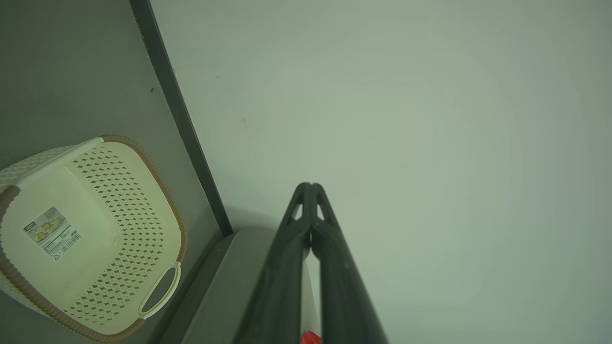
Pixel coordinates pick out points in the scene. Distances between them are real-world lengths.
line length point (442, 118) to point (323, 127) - 28 cm
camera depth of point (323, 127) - 60 cm
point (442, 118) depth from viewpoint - 53 cm
